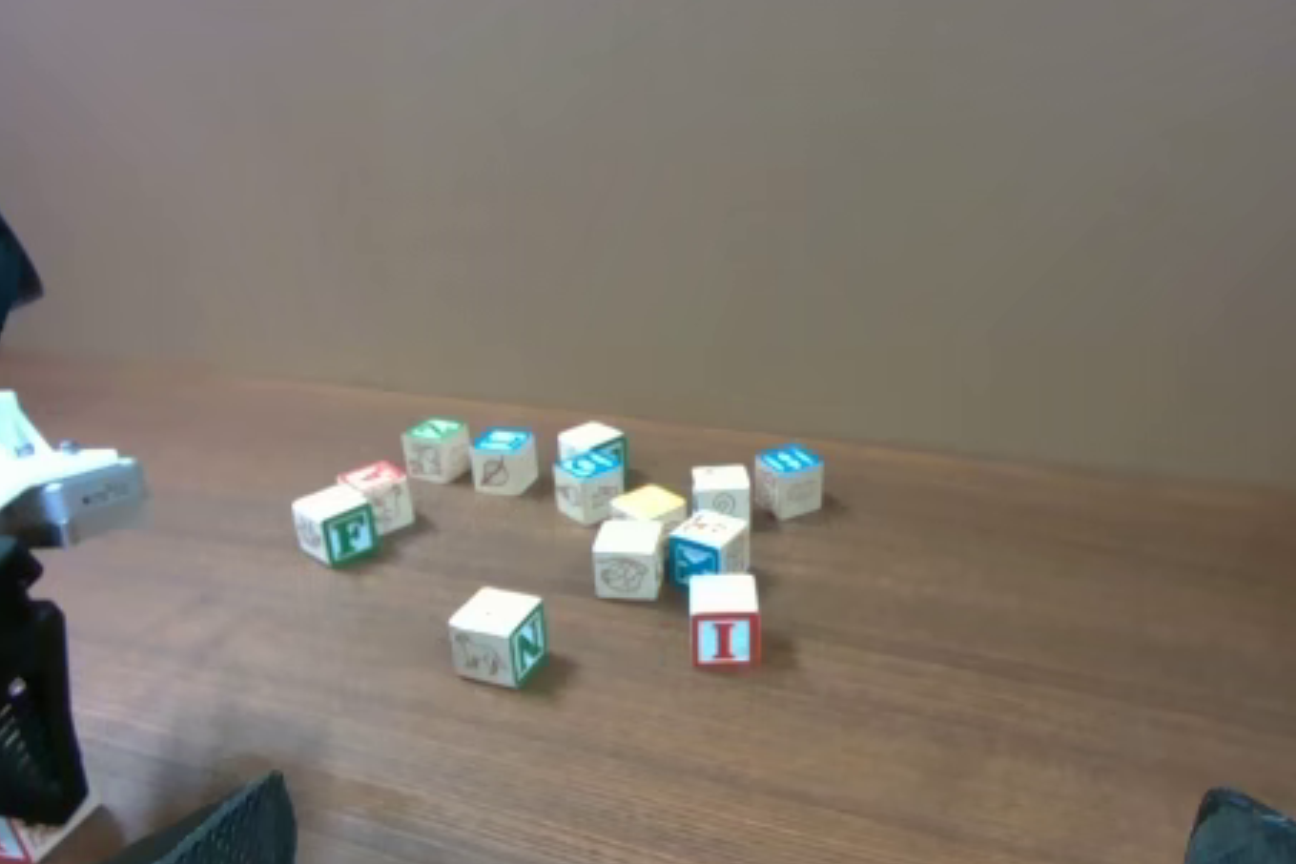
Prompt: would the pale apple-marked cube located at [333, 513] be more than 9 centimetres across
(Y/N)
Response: N

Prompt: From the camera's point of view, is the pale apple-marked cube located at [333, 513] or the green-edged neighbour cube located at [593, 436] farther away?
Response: The green-edged neighbour cube

